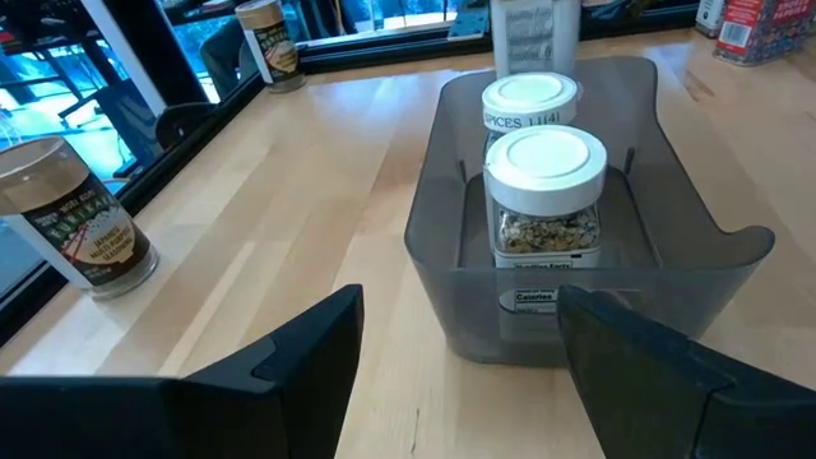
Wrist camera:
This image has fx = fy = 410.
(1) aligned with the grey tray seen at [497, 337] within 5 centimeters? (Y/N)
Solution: N.
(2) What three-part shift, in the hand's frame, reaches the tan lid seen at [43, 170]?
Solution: That's 24.0 centimeters to the left, 0.6 centimeters up and 15.5 centimeters forward.
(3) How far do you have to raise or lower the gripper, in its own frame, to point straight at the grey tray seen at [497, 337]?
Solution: The gripper's vertical error to the grey tray seen at [497, 337], expressed in its own frame, is 5.7 centimeters down.
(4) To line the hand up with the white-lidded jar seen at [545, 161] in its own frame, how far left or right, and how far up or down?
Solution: In the end effector's frame, pointing the fingers straight at the white-lidded jar seen at [545, 161] calls for a shift of 4.0 centimeters to the right and 2.8 centimeters up.
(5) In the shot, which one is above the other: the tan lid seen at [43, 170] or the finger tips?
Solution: The tan lid seen at [43, 170] appears above the finger tips in the shot.
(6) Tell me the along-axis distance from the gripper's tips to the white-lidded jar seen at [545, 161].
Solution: Around 5.8 centimeters to go.
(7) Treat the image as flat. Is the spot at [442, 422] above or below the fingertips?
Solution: In the image, the spot at [442, 422] is below the fingertips.
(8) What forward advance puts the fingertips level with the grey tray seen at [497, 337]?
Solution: The grey tray seen at [497, 337] is 7.0 centimeters ahead.
